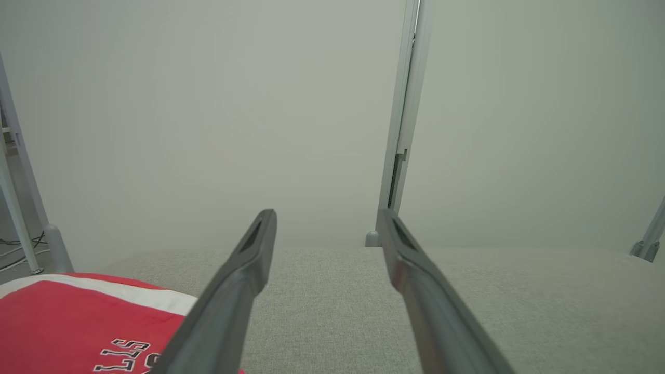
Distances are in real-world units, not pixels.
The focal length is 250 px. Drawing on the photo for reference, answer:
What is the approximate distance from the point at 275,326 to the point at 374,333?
0.355 feet

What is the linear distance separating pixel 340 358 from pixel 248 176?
55.3 centimetres

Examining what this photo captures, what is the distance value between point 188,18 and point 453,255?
750 millimetres

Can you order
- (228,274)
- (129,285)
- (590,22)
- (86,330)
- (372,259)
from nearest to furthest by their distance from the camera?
1. (228,274)
2. (86,330)
3. (129,285)
4. (372,259)
5. (590,22)

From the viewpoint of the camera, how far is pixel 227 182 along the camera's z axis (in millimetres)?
695

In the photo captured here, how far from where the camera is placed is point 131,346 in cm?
18.8

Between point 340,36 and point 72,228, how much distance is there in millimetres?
908

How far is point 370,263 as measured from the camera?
418 mm

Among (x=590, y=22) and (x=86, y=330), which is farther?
(x=590, y=22)

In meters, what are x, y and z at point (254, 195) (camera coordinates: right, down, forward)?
(-0.219, -0.008, 0.715)

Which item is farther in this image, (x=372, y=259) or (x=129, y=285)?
(x=372, y=259)

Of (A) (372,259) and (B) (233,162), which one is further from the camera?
(B) (233,162)

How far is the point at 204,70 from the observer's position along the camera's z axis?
1.951 feet

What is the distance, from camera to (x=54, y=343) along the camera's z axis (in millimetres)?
166

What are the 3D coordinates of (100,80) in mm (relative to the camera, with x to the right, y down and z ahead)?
(-551, -278, 576)

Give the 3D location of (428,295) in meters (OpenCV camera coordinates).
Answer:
(0.025, 0.026, 0.067)

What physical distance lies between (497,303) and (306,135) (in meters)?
0.541

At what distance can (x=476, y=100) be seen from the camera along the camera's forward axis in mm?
681

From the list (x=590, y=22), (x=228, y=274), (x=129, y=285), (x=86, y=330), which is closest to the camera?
(x=228, y=274)

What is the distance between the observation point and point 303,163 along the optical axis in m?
0.698

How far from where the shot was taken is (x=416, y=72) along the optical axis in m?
0.646

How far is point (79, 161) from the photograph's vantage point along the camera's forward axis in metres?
0.636

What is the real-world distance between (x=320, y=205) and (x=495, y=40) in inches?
24.96
